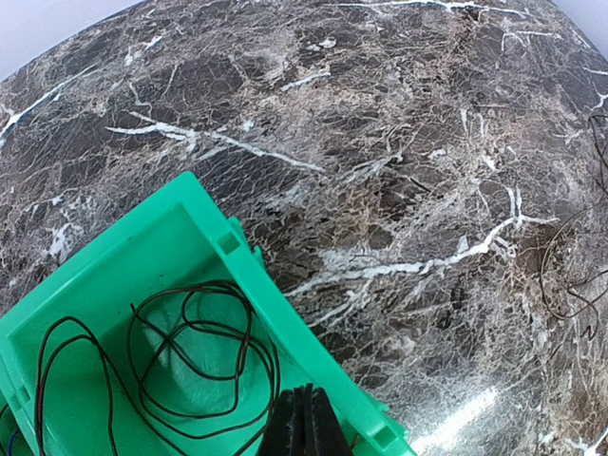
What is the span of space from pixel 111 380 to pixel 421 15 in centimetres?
40.2

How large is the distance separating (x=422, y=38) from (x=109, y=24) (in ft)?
1.041

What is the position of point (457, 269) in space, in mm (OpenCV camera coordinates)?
(104, 26, 192)

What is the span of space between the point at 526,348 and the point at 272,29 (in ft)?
1.060

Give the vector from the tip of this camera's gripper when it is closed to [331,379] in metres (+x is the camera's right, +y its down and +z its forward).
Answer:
(0.009, -0.004, 0.008)

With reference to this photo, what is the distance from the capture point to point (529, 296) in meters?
0.187

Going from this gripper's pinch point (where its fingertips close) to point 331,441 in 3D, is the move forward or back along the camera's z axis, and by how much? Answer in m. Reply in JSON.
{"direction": "back", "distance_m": 0.029}

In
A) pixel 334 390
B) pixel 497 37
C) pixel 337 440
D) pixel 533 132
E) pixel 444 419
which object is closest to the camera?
pixel 337 440

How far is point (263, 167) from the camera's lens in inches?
8.23

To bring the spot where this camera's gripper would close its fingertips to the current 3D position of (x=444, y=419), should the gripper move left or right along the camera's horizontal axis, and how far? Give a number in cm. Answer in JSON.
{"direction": "right", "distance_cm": 8.9}

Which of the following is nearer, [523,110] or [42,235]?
[42,235]

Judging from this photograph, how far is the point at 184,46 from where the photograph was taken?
0.799 ft

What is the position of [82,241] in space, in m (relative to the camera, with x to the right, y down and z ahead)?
(-0.147, 0.009, 0.191)

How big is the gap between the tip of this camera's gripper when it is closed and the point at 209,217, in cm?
7.2

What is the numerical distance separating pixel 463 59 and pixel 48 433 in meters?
0.387

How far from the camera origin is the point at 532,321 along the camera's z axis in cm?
18.2

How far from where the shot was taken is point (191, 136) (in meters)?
0.216

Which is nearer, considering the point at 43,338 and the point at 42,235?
the point at 43,338

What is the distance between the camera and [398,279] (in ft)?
0.623

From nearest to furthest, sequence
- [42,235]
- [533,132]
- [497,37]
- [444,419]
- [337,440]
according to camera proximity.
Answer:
1. [337,440]
2. [444,419]
3. [42,235]
4. [533,132]
5. [497,37]

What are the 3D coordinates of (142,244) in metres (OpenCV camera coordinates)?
(-0.063, 0.006, 0.123)

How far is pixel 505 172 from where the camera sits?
0.706ft

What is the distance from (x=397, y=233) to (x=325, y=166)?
63mm

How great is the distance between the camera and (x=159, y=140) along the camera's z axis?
214 mm

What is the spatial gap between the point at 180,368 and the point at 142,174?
0.130m

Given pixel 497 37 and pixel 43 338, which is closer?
pixel 43 338

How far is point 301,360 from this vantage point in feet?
0.335
